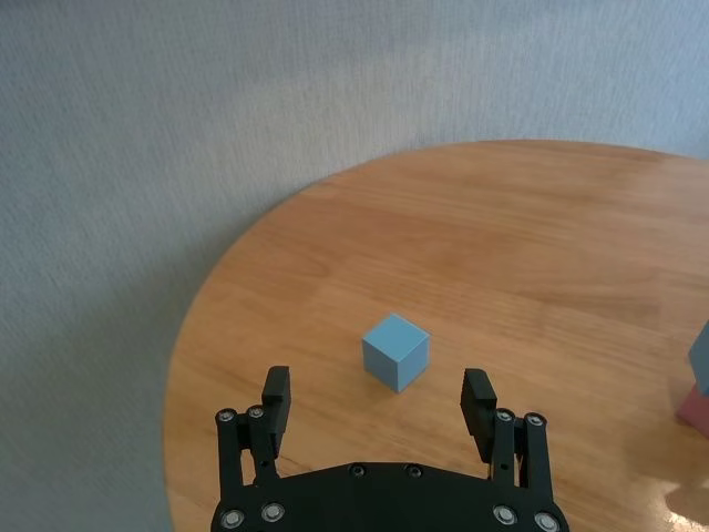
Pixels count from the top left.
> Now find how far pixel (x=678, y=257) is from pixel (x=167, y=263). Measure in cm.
approx 46.8 cm
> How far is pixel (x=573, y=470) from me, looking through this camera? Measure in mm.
Looks like 226 mm.
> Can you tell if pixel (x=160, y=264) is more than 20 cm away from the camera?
yes
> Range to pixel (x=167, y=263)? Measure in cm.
Estimated at 45.2 cm.
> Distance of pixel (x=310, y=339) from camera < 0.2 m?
no
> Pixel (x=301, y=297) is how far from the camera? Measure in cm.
Maybe 35.0 cm.
